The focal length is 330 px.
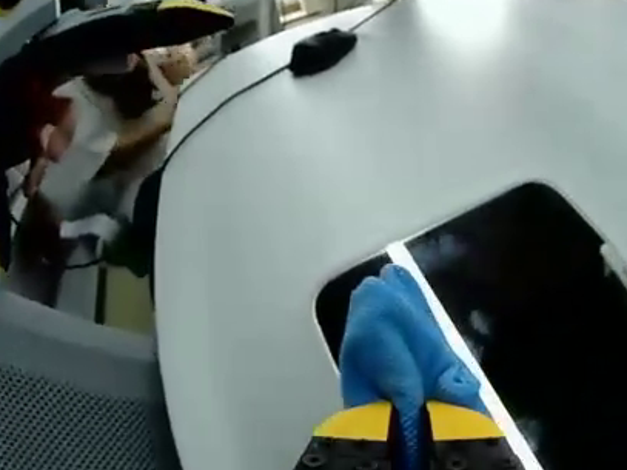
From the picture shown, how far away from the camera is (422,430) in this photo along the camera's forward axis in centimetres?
8.8

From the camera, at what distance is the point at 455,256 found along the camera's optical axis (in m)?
0.154

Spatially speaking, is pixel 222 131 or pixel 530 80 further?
pixel 222 131

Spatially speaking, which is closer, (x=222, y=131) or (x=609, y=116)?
(x=609, y=116)

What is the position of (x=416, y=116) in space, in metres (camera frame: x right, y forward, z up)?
(0.078, 0.237, 0.096)

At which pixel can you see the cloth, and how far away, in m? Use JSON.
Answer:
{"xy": [398, 344], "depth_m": 0.114}

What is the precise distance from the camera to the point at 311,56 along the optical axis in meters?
0.333

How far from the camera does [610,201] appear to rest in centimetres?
14.0

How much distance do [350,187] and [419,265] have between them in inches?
3.05

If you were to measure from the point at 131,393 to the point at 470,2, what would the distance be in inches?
26.62

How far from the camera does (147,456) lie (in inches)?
5.76

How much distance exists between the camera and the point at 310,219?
0.677ft

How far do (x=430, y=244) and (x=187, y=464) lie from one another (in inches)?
7.33

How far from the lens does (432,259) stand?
0.517 ft

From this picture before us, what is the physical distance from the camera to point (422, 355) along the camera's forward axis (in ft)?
0.366

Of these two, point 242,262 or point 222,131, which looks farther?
point 222,131

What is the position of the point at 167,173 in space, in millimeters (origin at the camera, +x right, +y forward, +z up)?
(-158, 317, 65)

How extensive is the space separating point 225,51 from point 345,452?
2405 millimetres
